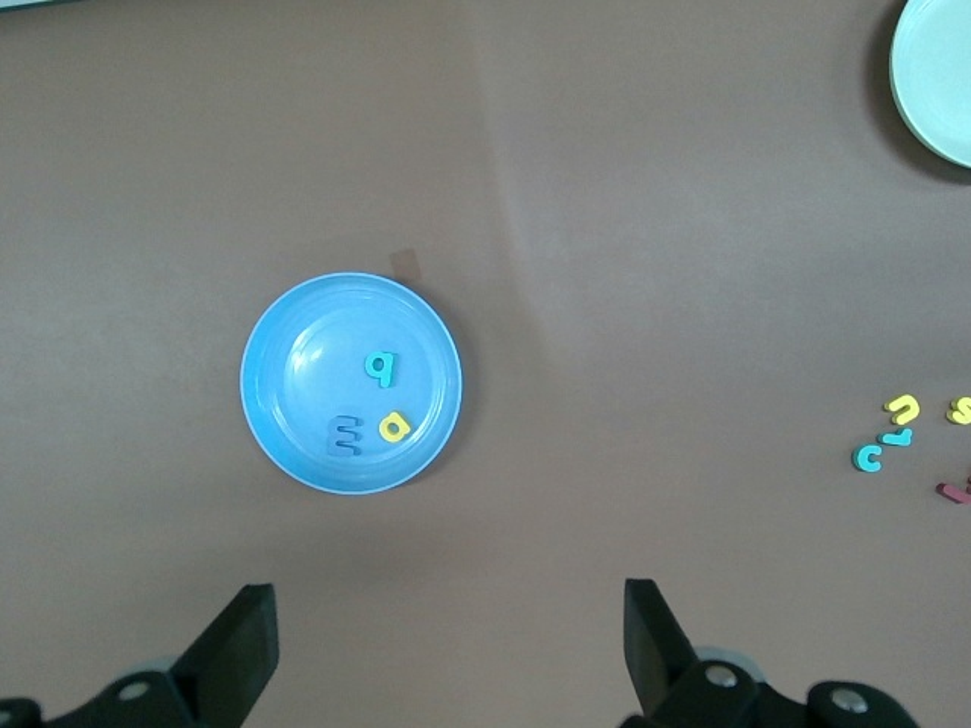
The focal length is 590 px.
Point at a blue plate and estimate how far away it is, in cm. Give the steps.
Pixel: (298, 379)
Opposite edges: (302, 284), (401, 484)
Size in pixels = sqrt((401 - 302)^2 + (484 - 284)^2) = 223 px
Physical size ≈ 19.9 cm
Distance from the camera = focal length * physical size / size in pixels = 590 * 19.9 / 223 = 52.7 cm
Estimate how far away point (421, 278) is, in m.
0.541
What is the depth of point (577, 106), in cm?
53.0
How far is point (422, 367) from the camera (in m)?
0.537
